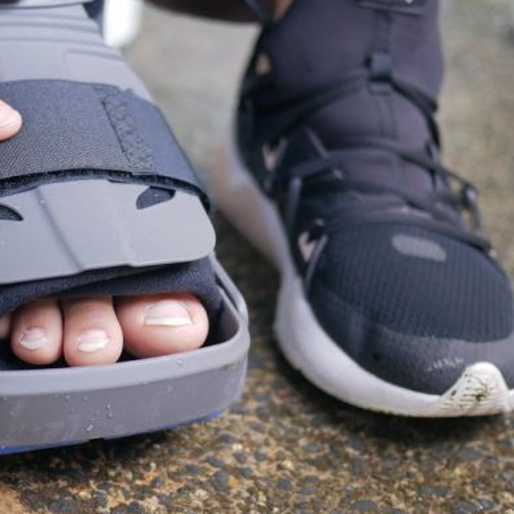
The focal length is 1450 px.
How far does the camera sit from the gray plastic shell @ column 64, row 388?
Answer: 20.1 inches
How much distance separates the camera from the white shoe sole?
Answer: 24.5 inches
